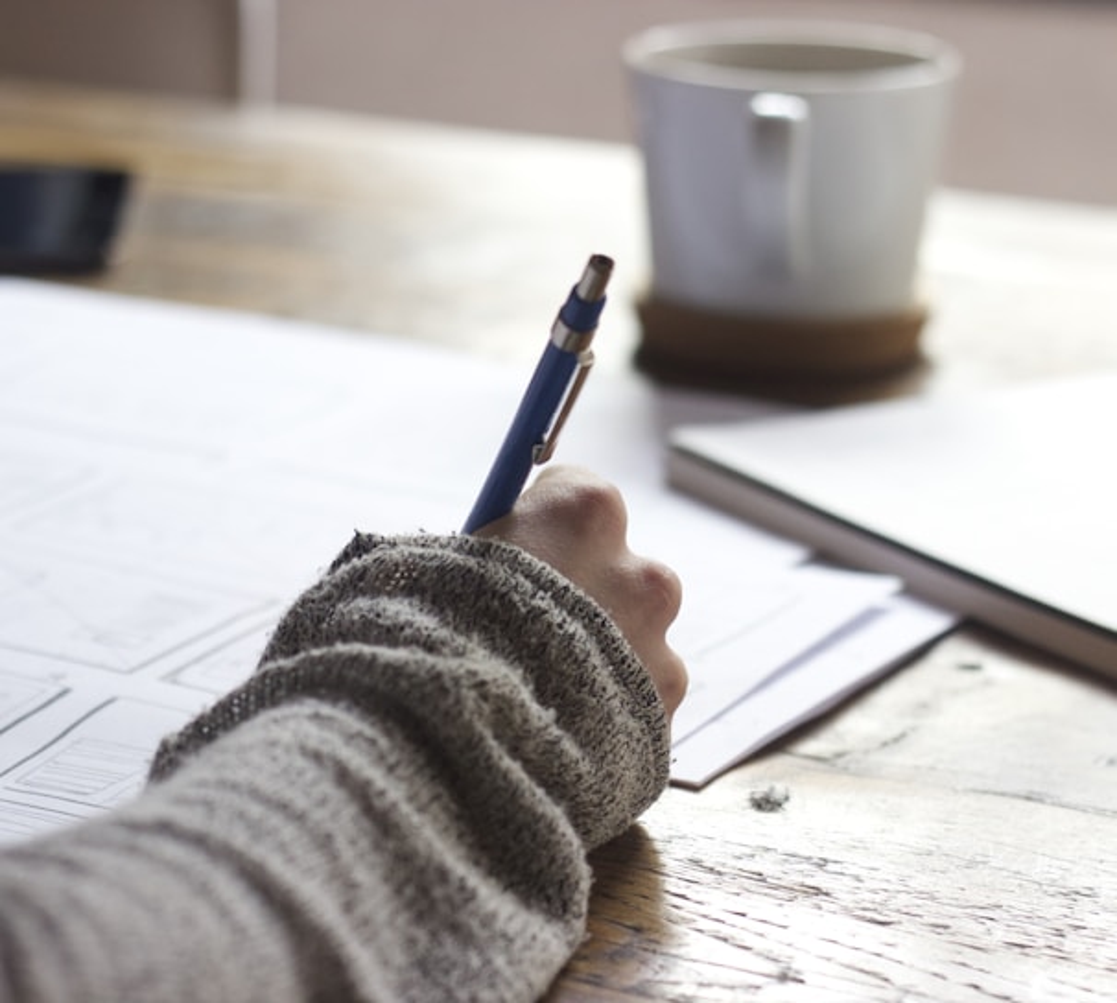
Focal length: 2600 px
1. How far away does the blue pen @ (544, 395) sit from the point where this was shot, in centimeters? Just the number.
51.2
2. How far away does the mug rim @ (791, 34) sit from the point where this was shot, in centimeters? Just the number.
81.5
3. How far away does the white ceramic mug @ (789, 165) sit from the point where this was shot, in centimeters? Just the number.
71.6
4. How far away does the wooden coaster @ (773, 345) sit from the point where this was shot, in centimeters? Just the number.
75.1
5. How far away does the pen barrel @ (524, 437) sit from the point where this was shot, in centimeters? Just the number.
51.2
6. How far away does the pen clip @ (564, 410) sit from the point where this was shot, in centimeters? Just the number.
51.6
